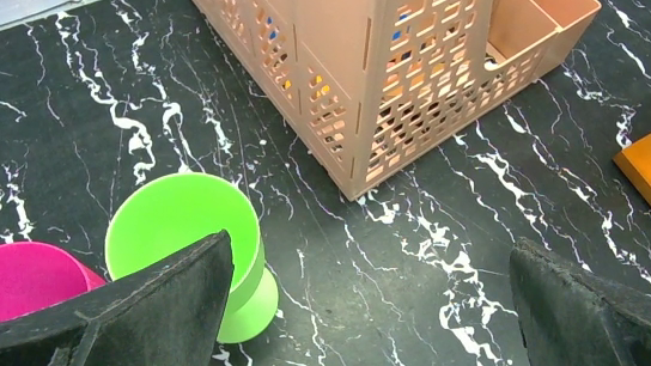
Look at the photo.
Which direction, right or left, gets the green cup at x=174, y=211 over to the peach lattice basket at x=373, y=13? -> Right.
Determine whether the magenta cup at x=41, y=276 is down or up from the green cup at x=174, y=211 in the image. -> Down.
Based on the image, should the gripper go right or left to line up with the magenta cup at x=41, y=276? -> Left.
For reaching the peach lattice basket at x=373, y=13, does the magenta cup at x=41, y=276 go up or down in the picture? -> Up.
